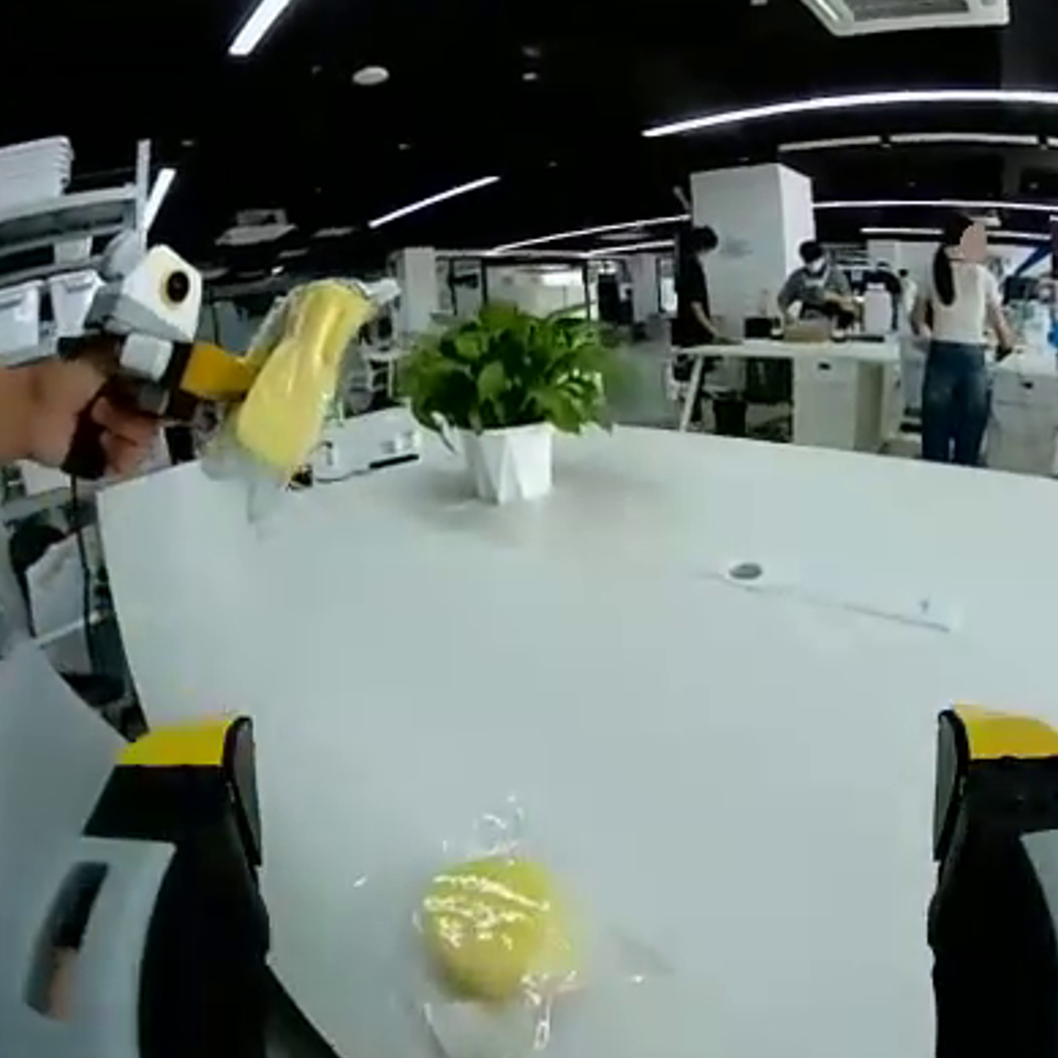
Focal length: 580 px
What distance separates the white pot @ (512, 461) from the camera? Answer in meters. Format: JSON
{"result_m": 0.916}

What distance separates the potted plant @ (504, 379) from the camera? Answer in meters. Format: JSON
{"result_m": 0.827}

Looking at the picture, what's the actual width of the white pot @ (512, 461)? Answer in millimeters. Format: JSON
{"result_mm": 136}

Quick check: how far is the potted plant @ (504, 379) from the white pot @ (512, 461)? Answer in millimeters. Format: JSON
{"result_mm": 148}

